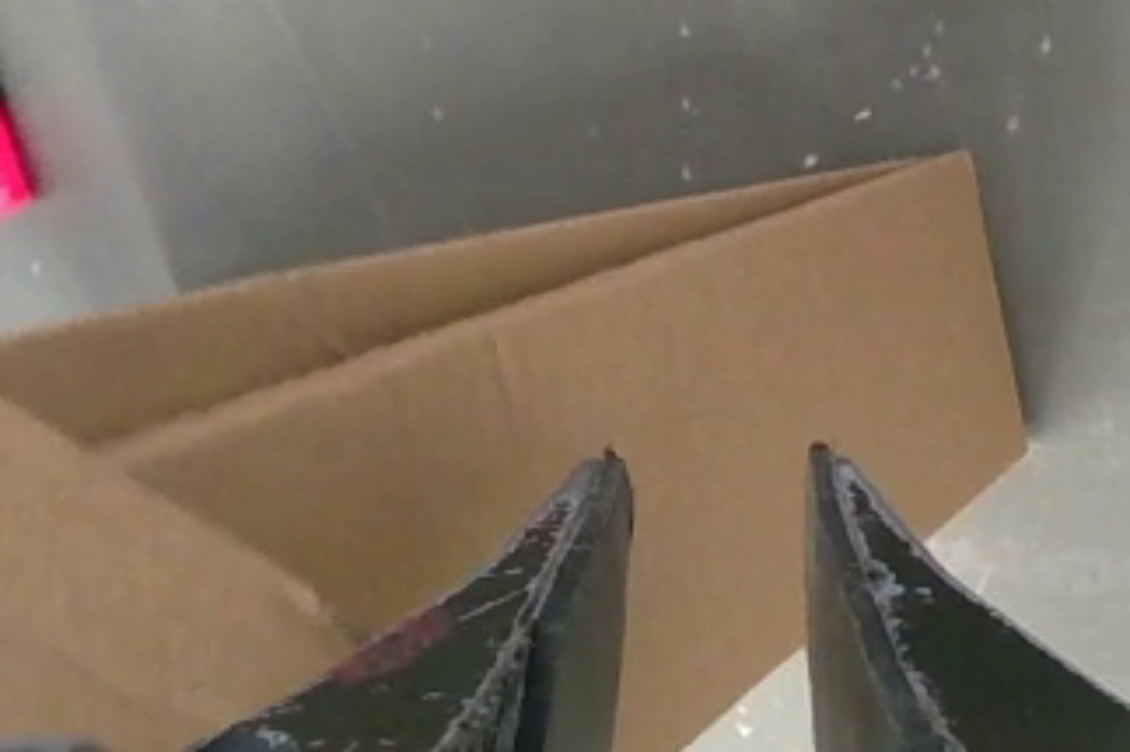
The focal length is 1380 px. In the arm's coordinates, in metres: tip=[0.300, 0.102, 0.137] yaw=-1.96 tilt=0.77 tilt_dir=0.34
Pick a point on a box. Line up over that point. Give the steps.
Box: at (106, 529)
Where the gripper would land: (1093, 224)
Offset right in the picture ≈ -0.022 m
Offset up in the picture ≈ 0.012 m, after correcting for the viewing angle (in raw pixels, the point is below the landing spot)
Picture right, in the arm's axes = (cos(yaw), sin(yaw)) = (cos(-1.96), sin(-1.96)) = (-0.379, -0.925)
Picture up, in the arm's axes = (-sin(yaw), cos(yaw)) = (0.925, -0.379)
Move = offset right × picture right + offset up × picture up = -0.022 × (-0.379, -0.925) + 0.012 × (0.925, -0.379) = (0.019, 0.016) m
Target = tip + move = (0.300, 0.102) + (0.019, 0.016) = (0.319, 0.118) m
Distance to move = √(0.019² + 0.016²) = 0.025 m
Lined up already (within 0.02 m)? 0.025 ≥ 0.02, so no
